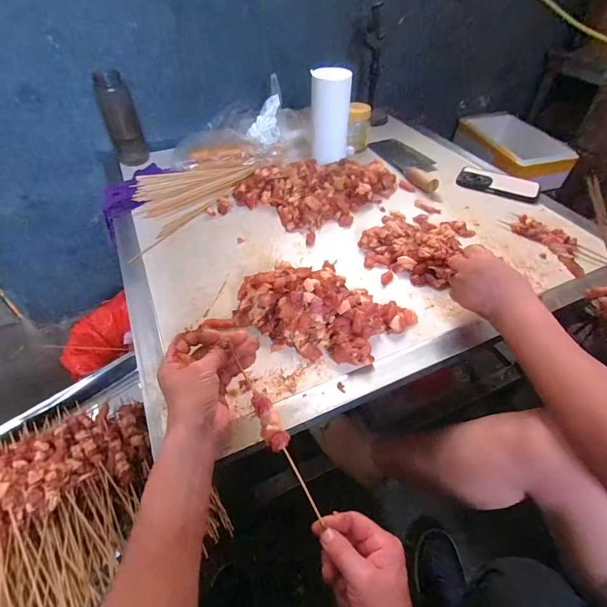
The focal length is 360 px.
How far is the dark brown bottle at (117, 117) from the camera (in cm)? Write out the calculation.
Opposite edges: (103, 71), (138, 166)
Physical size ~ 23.6 cm
Apparent size = sqrt((138 - 103)**2 + (166 - 71)**2) = 101 px
Distance from the camera = focal length * physical size / apparent size = 360 * 23.6 / 101 = 84.1 cm
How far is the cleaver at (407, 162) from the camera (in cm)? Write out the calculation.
Opposite edges: (375, 141), (436, 189)
Physical size ~ 18.8 cm
Apparent size = sqrt((436 - 375)**2 + (189 - 141)**2) = 78 px
Distance from the camera = focal length * physical size / apparent size = 360 * 18.8 / 78 = 86.8 cm
